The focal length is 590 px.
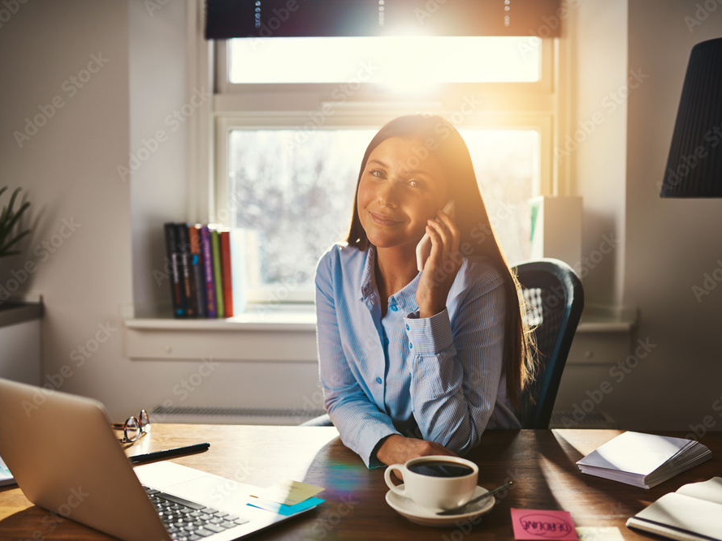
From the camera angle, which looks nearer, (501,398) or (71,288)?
(501,398)

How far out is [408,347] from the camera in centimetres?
127

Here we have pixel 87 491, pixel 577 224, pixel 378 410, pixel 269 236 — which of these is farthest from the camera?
pixel 269 236

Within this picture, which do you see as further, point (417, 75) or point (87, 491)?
point (417, 75)

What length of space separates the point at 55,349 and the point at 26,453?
1.71 m

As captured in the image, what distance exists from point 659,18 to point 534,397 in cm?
150

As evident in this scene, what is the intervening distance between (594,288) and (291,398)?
123cm

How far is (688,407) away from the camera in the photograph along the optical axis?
213 cm

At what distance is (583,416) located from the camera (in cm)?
208

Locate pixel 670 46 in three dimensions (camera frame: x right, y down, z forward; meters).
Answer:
(1.10, -0.79, 2.07)

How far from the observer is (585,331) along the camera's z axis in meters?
2.06

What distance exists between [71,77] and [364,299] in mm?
1643

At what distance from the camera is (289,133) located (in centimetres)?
253

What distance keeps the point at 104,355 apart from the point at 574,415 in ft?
5.81

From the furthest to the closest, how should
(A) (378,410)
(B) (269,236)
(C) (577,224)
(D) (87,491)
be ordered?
1. (B) (269,236)
2. (C) (577,224)
3. (A) (378,410)
4. (D) (87,491)

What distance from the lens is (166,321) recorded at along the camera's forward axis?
7.30ft

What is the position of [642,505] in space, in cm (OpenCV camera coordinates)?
(39, 33, 81)

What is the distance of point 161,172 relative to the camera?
2381mm

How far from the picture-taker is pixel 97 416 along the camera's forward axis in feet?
2.07

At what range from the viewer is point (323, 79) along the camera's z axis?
2496 millimetres

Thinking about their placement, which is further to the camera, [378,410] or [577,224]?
[577,224]

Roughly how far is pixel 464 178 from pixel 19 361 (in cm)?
177

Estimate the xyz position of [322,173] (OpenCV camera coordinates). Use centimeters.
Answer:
(-16, -41, 251)
